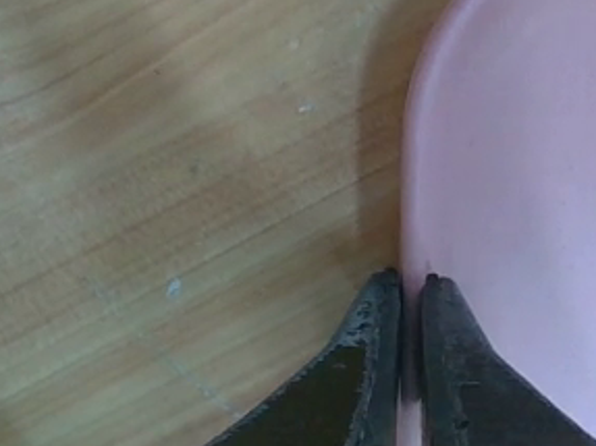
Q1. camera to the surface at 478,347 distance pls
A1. approximately 0.109 m

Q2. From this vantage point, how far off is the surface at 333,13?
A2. approximately 0.136 m

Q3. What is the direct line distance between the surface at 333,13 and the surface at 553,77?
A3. approximately 0.039 m

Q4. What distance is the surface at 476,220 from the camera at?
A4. approximately 0.151 m

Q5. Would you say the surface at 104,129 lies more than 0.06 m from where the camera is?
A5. yep

